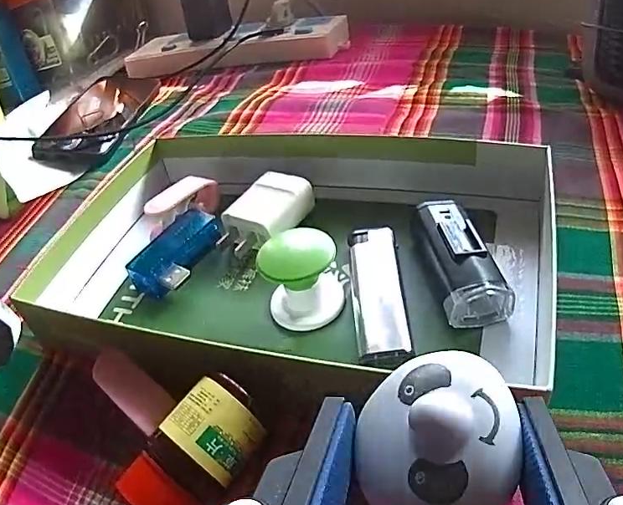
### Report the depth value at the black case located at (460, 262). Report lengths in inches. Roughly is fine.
8

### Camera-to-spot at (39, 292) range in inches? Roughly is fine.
10

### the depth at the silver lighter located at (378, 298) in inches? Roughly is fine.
8

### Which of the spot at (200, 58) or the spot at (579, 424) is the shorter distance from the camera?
spot at (579, 424)

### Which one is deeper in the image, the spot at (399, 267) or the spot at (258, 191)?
spot at (258, 191)

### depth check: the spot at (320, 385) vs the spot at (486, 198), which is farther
spot at (486, 198)

